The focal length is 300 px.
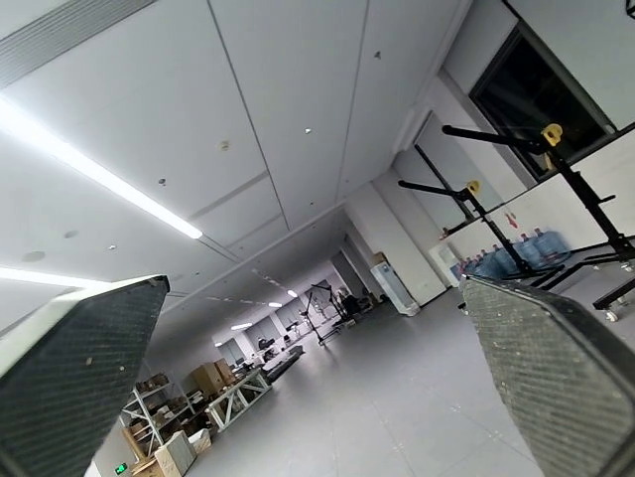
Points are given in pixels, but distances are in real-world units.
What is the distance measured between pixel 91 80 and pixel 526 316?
6.914 ft

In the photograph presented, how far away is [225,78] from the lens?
1931mm

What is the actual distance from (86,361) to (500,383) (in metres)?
0.107

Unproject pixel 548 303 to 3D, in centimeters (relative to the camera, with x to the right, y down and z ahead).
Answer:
(5.2, 1.0, 6.8)

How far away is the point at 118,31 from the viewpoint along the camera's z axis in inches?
55.14

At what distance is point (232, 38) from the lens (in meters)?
1.717

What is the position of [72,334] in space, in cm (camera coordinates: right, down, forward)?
(-5.2, 1.6, 6.4)

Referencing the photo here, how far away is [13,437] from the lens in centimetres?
5.2

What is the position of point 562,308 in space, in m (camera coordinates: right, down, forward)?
(0.054, 0.011, 0.067)

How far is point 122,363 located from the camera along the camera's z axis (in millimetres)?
80

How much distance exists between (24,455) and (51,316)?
2.6 centimetres

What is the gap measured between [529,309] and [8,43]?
1.970 metres

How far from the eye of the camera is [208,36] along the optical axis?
1641 millimetres

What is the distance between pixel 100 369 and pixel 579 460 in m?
0.110

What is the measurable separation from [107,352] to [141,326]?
0.043 feet

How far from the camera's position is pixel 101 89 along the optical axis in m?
1.599

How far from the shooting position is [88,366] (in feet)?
0.225

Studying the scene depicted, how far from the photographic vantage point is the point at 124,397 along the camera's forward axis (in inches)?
3.24
